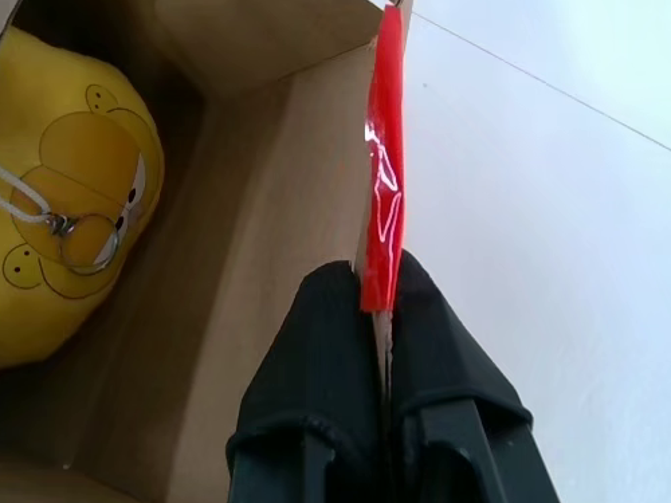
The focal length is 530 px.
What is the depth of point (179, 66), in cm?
20.5
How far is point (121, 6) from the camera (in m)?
0.18
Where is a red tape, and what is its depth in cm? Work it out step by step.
Pixel: (384, 180)
Endpoints: (381, 313), (389, 4)
Apparent span = √((389 − 381)² + (313 − 4)²) = 309 px
Physical span ≈ 4.4 cm
Depth = focal length × physical span / apparent span = 530 × 4.4 / 309 = 7.5 cm
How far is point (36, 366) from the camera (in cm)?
18.4
